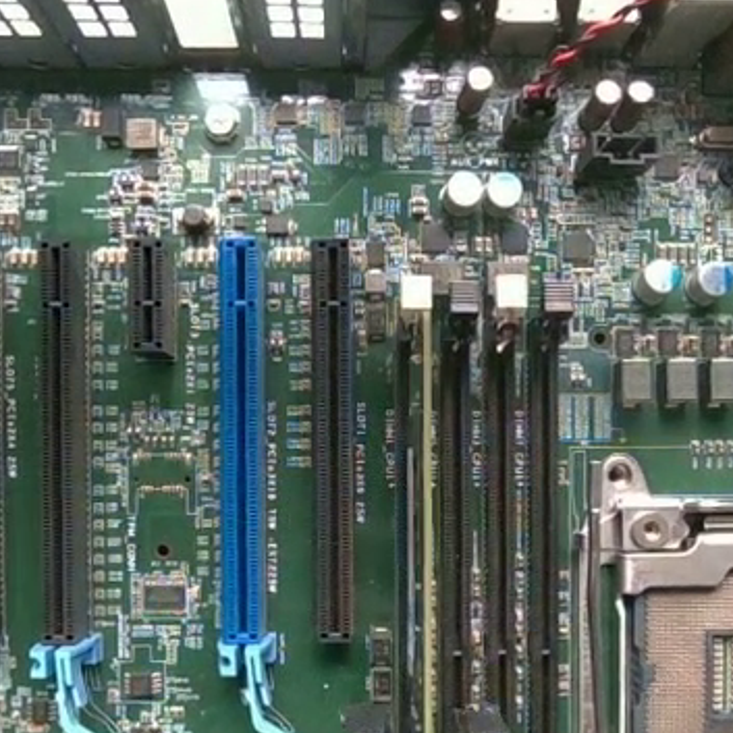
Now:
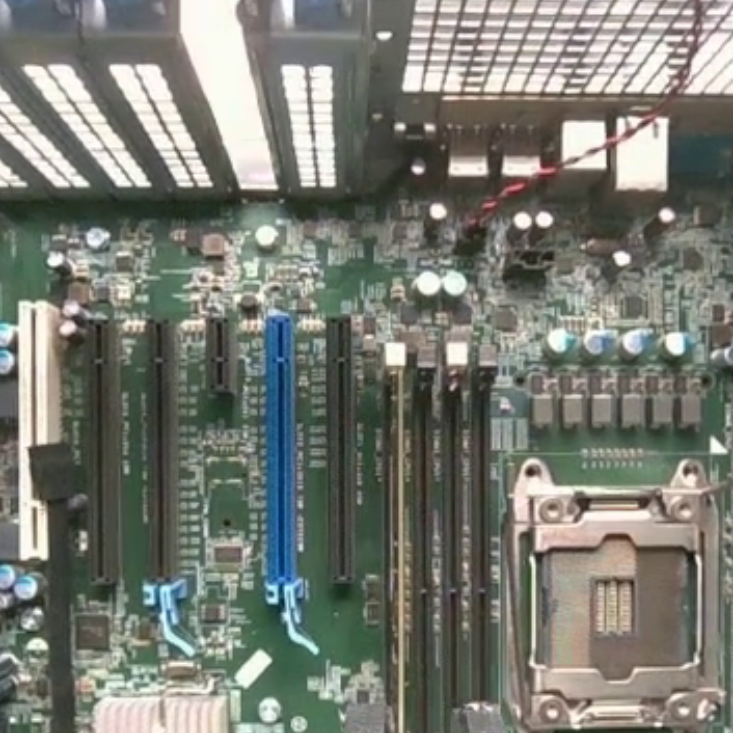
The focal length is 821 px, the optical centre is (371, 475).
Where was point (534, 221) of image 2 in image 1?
[626, 93]
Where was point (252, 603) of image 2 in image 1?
[200, 670]
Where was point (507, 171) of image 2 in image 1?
[586, 14]
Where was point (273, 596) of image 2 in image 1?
[229, 665]
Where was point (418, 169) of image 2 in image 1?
[450, 14]
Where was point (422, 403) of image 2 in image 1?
[456, 371]
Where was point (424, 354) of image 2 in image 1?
[461, 291]
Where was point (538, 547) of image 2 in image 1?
[629, 586]
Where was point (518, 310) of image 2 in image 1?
[596, 233]
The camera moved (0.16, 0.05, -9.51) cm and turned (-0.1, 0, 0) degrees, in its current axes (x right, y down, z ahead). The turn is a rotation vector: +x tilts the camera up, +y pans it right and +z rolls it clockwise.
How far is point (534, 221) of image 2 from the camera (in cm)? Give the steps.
In image 1: (626, 93)
Lens distortion: small
Corrected for the turn = (626, 93) rotated by (0.1, 0, 0) degrees = (626, 91)
Parallax in y = 91 - 221 = -130 px
Pixels from centre = 91 - 475 = -384 px
Depth = (focal length × move down - pixels from centre × move ahead) / parallax = (821 × 0.05 - (-384) × (-9.51)) / (-130) = (41.05 - 3651.84) / (-130) = -3610.79 / (-130) = 27.8 cm
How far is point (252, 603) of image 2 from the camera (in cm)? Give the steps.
In image 1: (200, 670)
Lens distortion: small
Corrected for the turn = (200, 670) rotated by (0.1, 0, 0) degrees = (200, 668)
Parallax in y = 668 - 603 = 65 px
Pixels from centre = 668 - 475 = 193 px
Depth = (focal length × move down - pixels from centre × move ahead) / parallax = (821 × 0.05 - 193 × (-9.51)) / 65 = (41.05 - (-1835.43)) / 65 = 1876.48 / 65 = 28.9 cm
